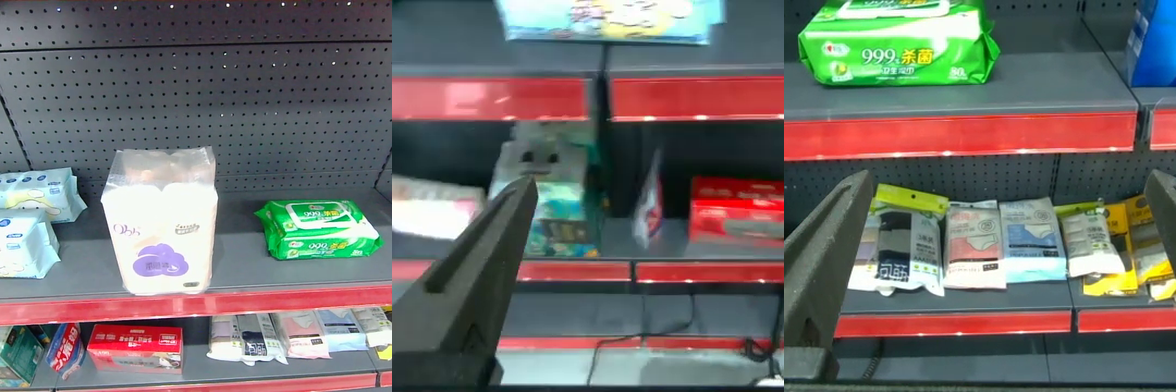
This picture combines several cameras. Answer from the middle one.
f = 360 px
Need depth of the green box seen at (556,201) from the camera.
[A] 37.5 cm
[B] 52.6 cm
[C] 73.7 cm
[B]
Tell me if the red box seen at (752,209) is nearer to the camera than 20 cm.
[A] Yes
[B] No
[B]
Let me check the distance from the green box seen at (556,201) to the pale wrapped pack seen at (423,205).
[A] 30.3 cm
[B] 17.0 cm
[A]
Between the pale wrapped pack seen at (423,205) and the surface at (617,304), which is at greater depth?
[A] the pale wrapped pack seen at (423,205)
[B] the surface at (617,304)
[B]
